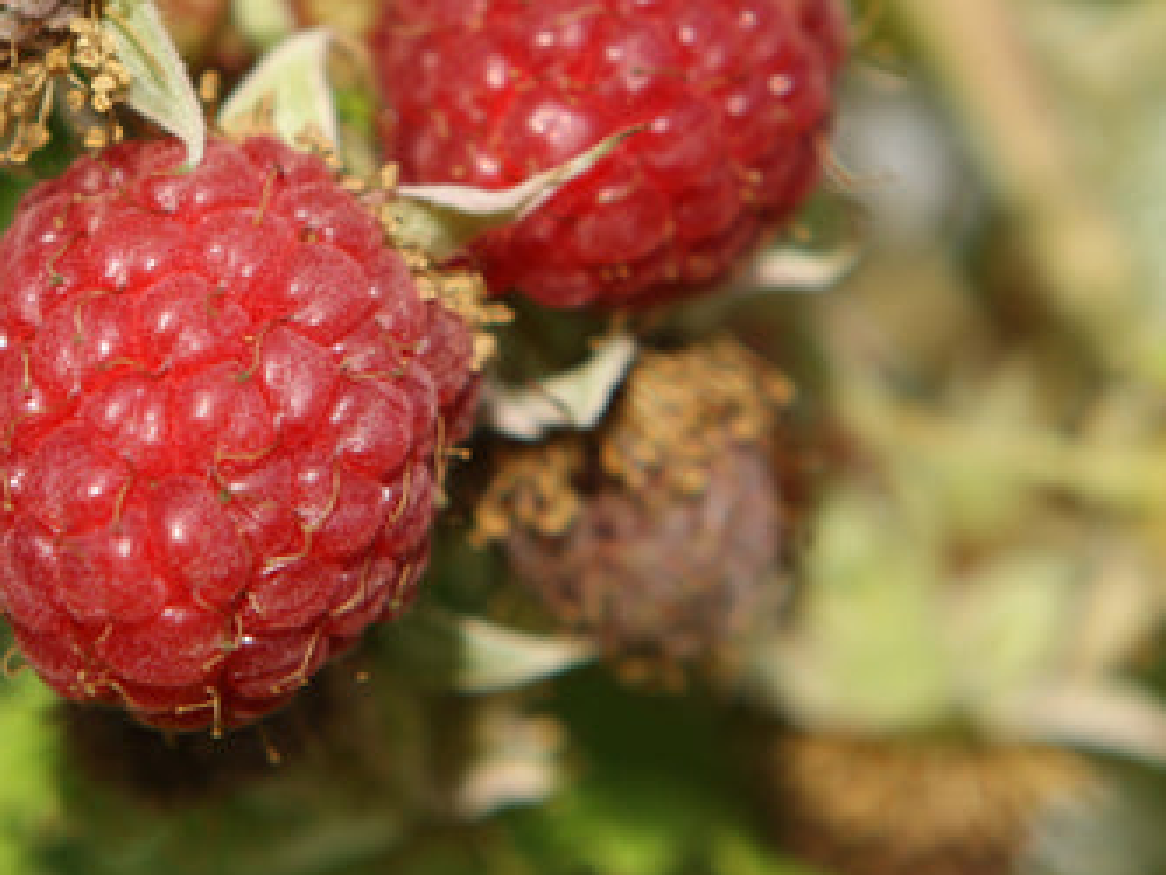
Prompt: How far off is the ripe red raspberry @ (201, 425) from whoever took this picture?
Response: 10.3 cm.

